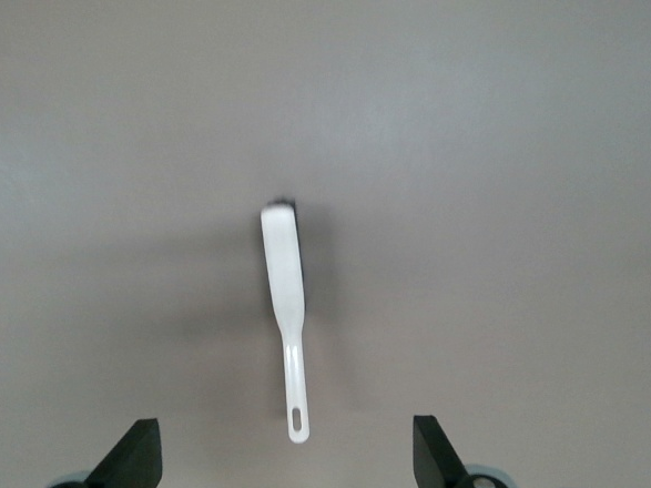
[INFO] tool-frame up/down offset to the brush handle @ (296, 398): down: 14 cm
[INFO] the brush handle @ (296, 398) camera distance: 51 cm
